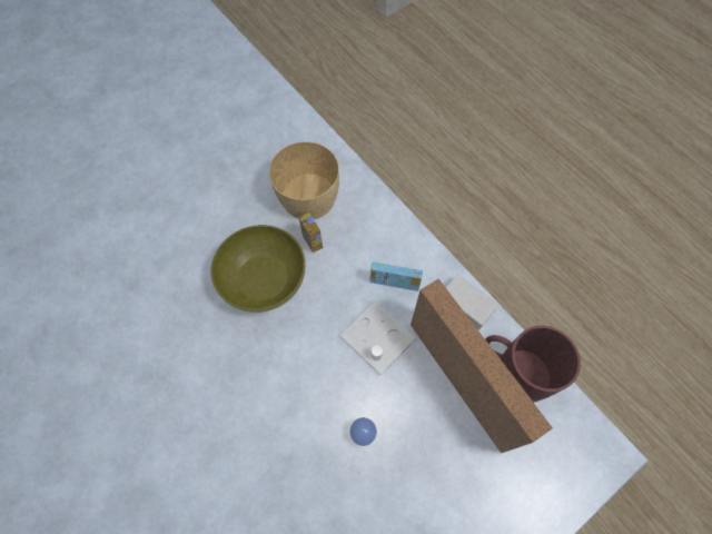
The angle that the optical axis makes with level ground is 65 deg.
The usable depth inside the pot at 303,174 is 8.7 cm.
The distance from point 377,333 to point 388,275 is 10.2 cm.
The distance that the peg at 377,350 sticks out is 3.2 cm.
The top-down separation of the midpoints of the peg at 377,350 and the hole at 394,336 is 4.6 cm.
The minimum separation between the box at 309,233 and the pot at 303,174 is 1.4 cm.
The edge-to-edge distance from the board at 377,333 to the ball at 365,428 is 7.6 cm.
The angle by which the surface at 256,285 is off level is 0 deg.
